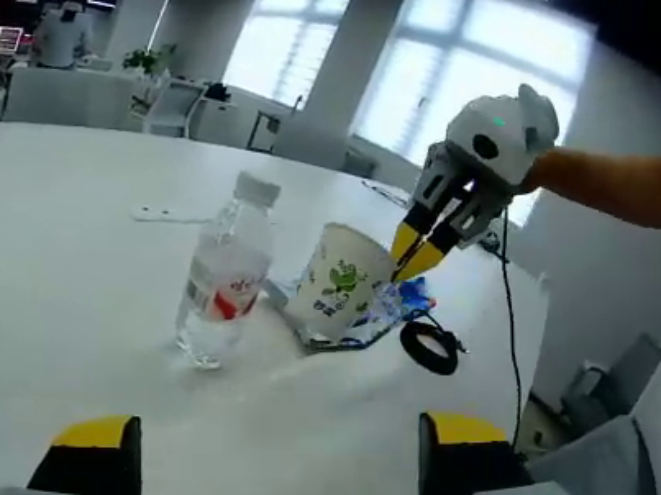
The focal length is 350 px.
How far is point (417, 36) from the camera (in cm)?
236.2
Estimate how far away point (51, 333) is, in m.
0.256
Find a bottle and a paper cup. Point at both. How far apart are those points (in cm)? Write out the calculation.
Bottle: pixel (232, 254), depth: about 25.1 cm
Paper cup: pixel (348, 266), depth: about 25.7 cm
Difference across the image: about 8.7 cm
Depth difference = 25.7 - 25.1 = 0.6 cm
Straight-line distance = sqrt(difference across the image^2 + depth difference^2) = sqrt(8.7^2 + 0.6^2) = 8.7 cm
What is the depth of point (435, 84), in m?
2.345
